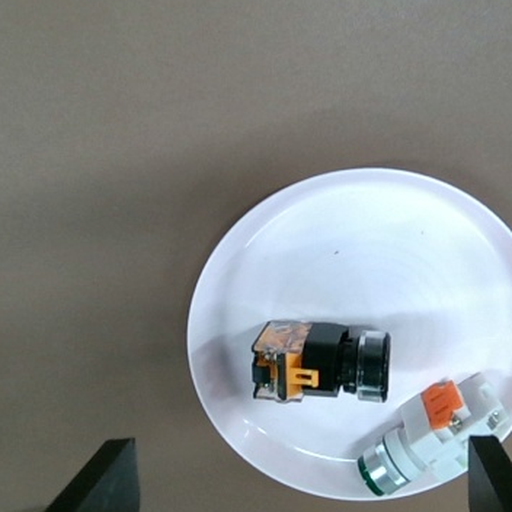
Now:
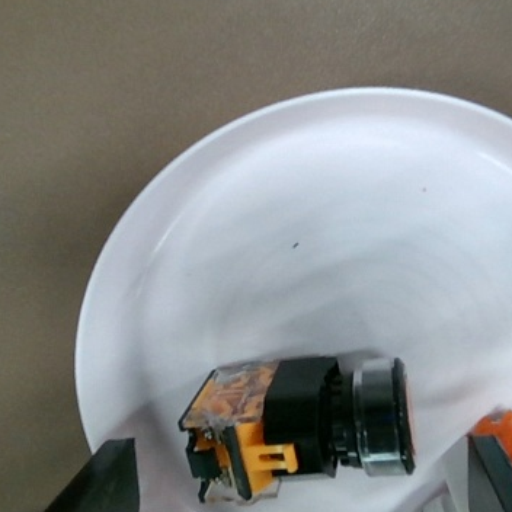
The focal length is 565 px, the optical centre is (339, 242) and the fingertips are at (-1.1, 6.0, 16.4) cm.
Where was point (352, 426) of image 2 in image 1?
[355, 367]
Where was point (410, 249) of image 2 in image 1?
[406, 267]
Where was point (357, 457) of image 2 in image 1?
[354, 386]
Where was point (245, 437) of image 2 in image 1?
[290, 361]
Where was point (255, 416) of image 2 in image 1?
[298, 350]
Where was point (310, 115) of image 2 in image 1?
[360, 178]
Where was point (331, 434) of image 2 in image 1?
[341, 369]
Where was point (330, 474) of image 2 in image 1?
[335, 395]
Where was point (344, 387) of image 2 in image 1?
[353, 344]
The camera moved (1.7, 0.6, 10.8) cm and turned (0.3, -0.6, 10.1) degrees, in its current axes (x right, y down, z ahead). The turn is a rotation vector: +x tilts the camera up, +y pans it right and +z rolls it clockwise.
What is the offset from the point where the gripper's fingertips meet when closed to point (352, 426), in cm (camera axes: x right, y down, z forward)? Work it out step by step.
Match in image 1: (355, 367)
Lens distortion: small
Without the rotation = (355, 367) rotated by (-0.3, 0.6, -10.1) degrees = (383, 365)
Parallax in y = 365 - 426 = -61 px
Pixels from centre = 365 - 242 = 123 px
Depth = (focal length * move down - pixels from centre * move ahead) / parallax = (565 * 0.6 - 123 * 10.8) / (-61) = (339 - 1328.4) / (-61) = -989.4 / (-61) = 16.2 cm
Right of the camera = (x - centre x) * depth / focal length = (352 - 339) * 16.2 / 565 = 0.4 cm
Down from the camera = (y - centre y) * depth / focal length = (426 - 242) * 16.2 / 565 = 5.3 cm
From the fingertips = (right, down, depth) - fingertips = (0.4, 5.3, 16.2) - (-1.1, 6.0, 16.4) = (1.5, -0.7, -0.2) cm
Is that point where the fingertips would close? yes
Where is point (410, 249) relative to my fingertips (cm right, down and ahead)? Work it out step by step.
Match in image 1: (406, 267)
Lens distortion: small
Without the rotation = (406, 267) rotated by (-0.3, 0.6, -10.1) degrees = (416, 257)
Parallax in y = 257 - 249 = 8 px, too small to triangulate
Estimated depth ~ 18.6 cm
Right of the camera = (x - centre x) * depth / focal length = (410 - 339) * 18.6 / 565 = 2.3 cm
Down from the camera = (y - centre y) * depth / focal length = (249 - 242) * 18.6 / 565 = 0.2 cm
From the fingertips = (right, down, depth) - fingertips = (2.3, 0.2, 18.6) - (-1.1, 6.0, 16.4) = (3.4, -5.8, 2.2) cm
Is that point where the fingertips would close? no
